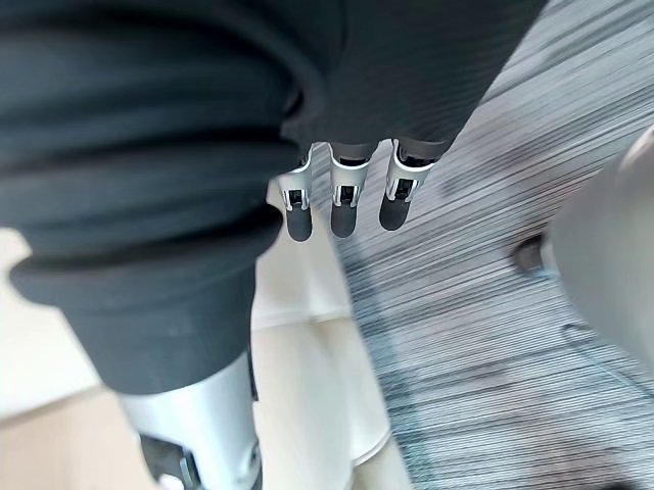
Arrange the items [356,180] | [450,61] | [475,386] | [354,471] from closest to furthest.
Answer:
[450,61] < [356,180] < [354,471] < [475,386]

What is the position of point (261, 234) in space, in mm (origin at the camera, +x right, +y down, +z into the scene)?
(-11, -5, 61)

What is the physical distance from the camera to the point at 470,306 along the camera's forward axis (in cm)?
53.7

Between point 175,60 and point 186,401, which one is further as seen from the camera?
point 186,401

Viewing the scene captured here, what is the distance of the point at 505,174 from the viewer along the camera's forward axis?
518 mm

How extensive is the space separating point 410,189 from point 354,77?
86mm

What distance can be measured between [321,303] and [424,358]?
0.243m

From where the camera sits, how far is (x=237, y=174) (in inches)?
2.05

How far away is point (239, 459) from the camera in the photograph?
7.9 cm

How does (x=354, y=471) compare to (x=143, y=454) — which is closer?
(x=143, y=454)

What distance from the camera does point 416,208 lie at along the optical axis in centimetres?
58.1

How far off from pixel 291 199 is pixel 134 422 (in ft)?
0.354

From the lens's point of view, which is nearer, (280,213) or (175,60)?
(175,60)

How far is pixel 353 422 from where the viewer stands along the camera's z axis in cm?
44.4

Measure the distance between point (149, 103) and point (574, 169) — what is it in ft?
2.020

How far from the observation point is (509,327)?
1.678 ft

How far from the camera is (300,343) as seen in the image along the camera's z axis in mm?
399

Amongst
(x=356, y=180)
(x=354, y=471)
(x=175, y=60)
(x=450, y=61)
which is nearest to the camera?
(x=175, y=60)

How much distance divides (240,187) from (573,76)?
656mm

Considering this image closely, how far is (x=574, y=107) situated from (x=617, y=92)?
0.058 meters

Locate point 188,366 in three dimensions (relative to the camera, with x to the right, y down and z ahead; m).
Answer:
(-0.026, 0.022, 0.062)

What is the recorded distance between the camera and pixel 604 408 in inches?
17.81

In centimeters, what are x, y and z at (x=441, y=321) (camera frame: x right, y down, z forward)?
(22.2, 11.3, 55.7)
